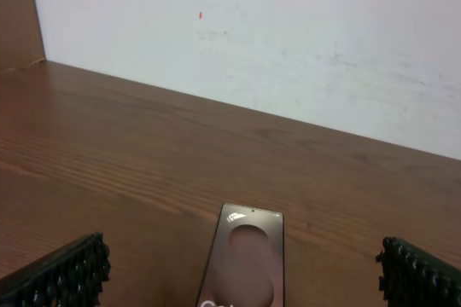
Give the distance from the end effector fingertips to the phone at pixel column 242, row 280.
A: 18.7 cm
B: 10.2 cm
A
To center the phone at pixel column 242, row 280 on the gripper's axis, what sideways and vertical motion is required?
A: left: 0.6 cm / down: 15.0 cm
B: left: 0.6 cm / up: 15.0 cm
A
